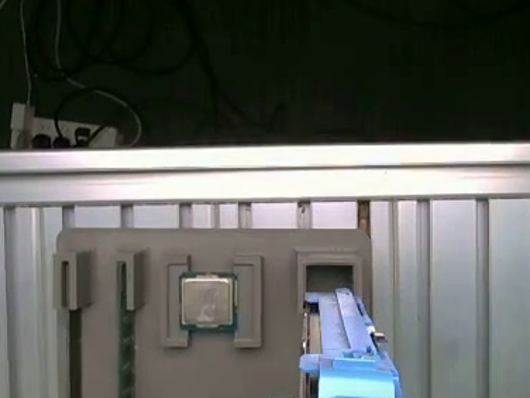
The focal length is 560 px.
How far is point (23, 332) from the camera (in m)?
0.38
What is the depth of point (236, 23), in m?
1.20
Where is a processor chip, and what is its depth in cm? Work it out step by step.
Pixel: (207, 294)
Endpoints: (207, 274), (207, 328)
Apparent size = 328 − 274 = 54 px
Actual size ≈ 3.4 cm
Distance = focal length × actual size / apparent size = 560 × 3.4 / 54 = 35.3 cm
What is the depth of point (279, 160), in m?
0.38
